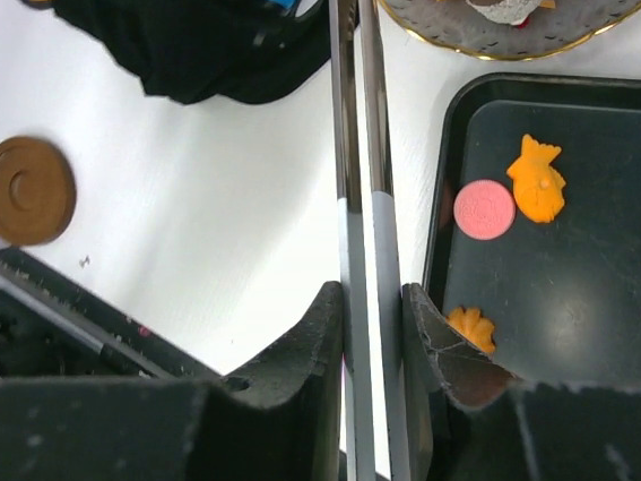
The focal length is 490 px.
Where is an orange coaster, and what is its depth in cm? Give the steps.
Location: (27, 186)
Opposite edges: (27, 137), (27, 245)
Size in the image = 245 − 137 = 108 px
Real size ≈ 10.6 cm
Distance = focal length × real size / size in the image = 490 × 10.6 / 108 = 48.1 cm
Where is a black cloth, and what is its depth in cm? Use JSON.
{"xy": [207, 42], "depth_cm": 36.4}
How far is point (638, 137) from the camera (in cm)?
34.2
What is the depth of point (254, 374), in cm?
8.0
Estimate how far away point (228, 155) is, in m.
0.428
